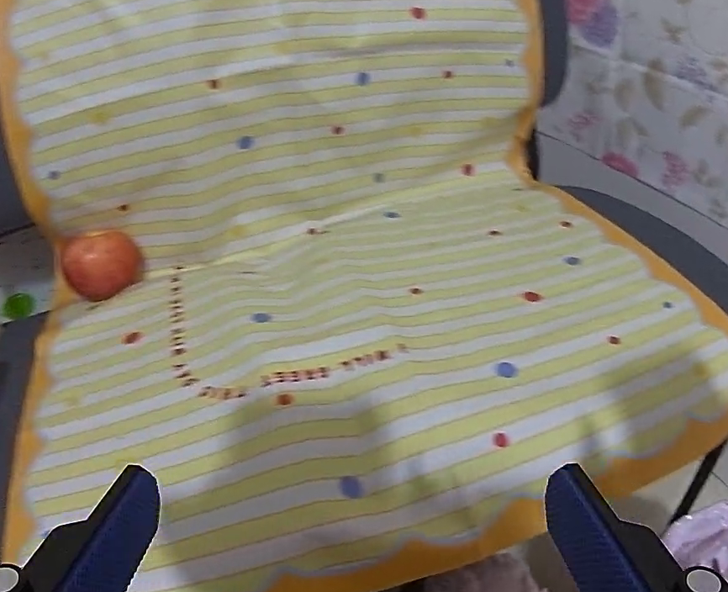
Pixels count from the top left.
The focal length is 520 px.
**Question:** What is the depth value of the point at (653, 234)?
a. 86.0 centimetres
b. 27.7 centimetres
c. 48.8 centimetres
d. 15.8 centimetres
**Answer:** c

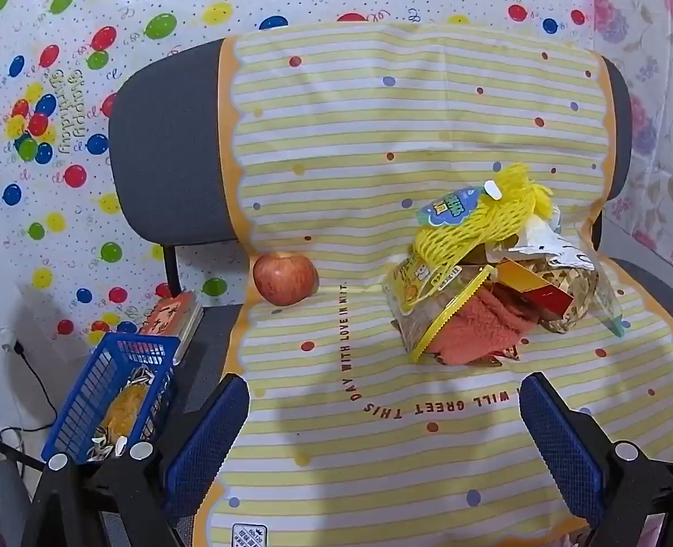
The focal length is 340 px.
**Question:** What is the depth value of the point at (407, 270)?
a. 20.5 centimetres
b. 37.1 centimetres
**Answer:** b

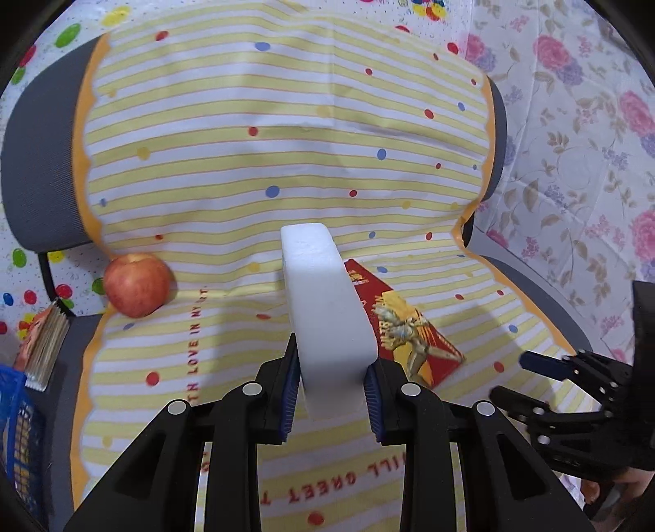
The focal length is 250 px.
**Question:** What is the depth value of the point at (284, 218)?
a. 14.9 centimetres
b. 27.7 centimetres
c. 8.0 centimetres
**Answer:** b

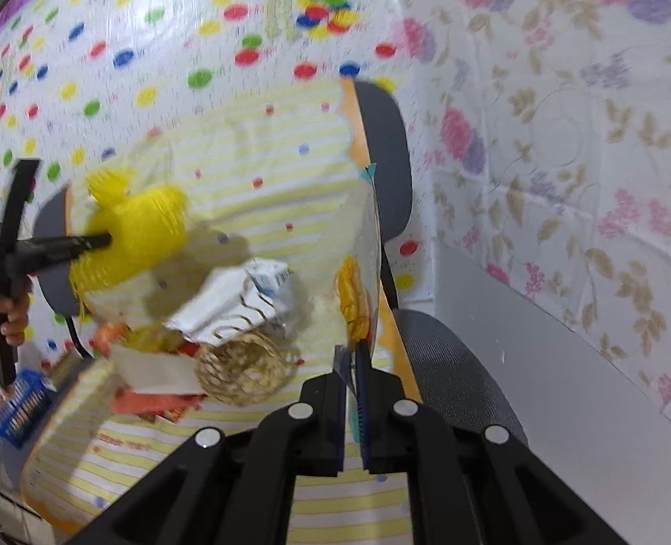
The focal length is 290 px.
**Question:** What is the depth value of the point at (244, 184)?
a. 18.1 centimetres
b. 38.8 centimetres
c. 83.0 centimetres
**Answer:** b

